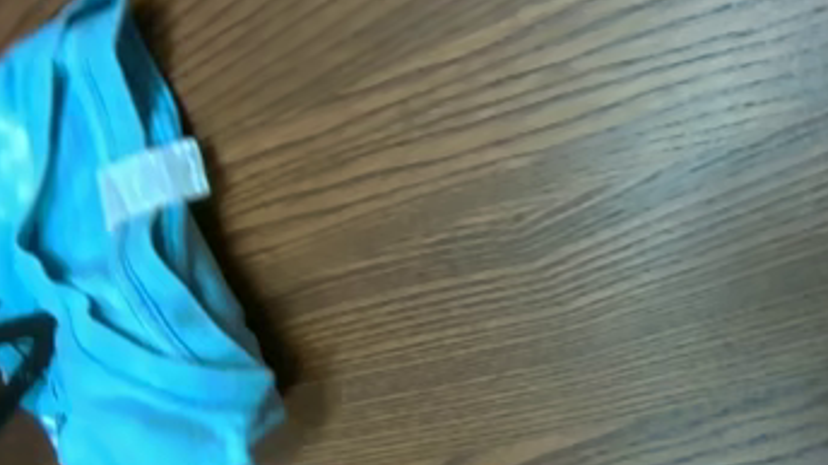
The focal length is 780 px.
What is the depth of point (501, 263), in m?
0.317
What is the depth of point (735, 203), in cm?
28.0
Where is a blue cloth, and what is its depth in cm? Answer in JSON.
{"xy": [155, 403], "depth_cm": 34.2}
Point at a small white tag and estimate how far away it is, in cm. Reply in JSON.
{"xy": [150, 181], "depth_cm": 34.5}
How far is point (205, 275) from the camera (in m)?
0.352
